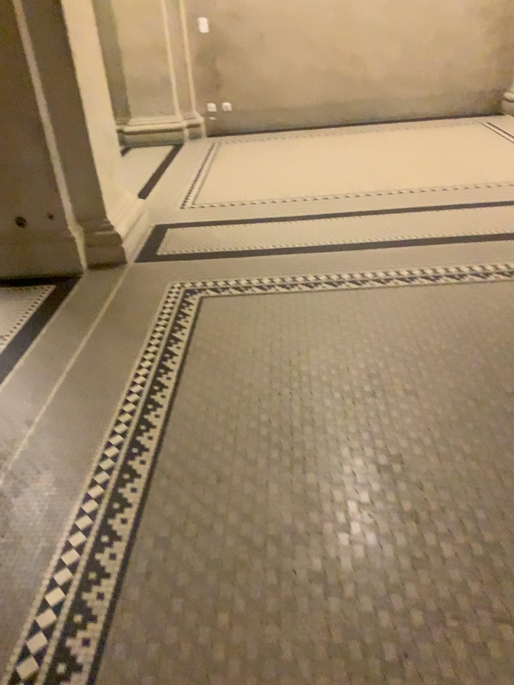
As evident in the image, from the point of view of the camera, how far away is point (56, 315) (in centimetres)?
289

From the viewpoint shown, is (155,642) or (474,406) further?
(474,406)

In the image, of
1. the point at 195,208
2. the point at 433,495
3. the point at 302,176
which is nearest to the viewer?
the point at 433,495

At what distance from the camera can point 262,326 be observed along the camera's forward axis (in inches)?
104

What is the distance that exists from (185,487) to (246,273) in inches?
64.6

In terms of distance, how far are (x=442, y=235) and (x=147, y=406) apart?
221 centimetres

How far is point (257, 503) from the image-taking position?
67.1 inches

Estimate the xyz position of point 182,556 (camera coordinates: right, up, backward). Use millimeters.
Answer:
(-203, -609, -1557)

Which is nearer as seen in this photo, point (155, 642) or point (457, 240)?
point (155, 642)

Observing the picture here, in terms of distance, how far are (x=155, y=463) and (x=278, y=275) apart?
152 centimetres

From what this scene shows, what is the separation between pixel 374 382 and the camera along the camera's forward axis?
2.20 meters

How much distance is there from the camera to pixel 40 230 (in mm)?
3328

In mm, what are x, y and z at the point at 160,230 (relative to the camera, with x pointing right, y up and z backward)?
(-661, 729, -3936)

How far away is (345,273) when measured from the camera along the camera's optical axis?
3.09 meters

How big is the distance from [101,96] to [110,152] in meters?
0.33

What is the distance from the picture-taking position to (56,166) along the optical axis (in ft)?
10.5

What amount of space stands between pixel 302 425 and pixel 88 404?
2.77 ft

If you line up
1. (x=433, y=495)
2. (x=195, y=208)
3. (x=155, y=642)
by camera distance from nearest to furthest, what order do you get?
(x=155, y=642) → (x=433, y=495) → (x=195, y=208)

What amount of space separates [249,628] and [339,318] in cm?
157

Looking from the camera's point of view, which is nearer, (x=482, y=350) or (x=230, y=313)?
(x=482, y=350)

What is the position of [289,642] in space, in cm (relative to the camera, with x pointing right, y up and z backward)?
(8, -72, -132)

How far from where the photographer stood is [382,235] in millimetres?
3541

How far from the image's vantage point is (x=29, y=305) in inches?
119
